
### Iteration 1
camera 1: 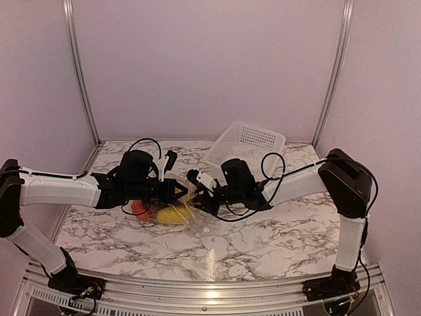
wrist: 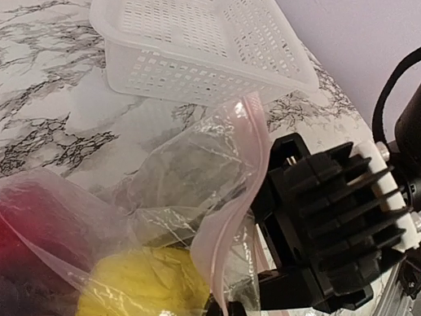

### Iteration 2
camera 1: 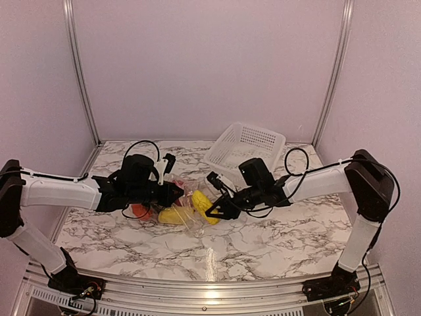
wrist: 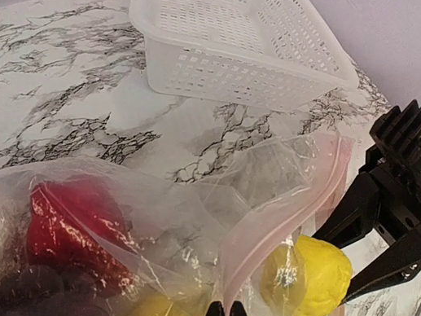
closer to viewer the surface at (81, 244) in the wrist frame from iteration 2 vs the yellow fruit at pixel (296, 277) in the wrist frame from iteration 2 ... the yellow fruit at pixel (296, 277) in the wrist frame from iteration 2
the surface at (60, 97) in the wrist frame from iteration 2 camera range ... 25.9 centimetres
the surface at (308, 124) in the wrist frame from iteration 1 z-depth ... 44.7 centimetres
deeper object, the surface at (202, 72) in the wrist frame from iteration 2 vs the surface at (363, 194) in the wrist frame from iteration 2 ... the surface at (202, 72) in the wrist frame from iteration 2
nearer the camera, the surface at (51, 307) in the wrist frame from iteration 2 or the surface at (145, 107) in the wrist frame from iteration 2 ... the surface at (51, 307) in the wrist frame from iteration 2
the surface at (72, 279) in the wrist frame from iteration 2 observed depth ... 16.7 centimetres
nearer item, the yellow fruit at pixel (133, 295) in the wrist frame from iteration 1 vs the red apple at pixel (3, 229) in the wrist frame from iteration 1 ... the yellow fruit
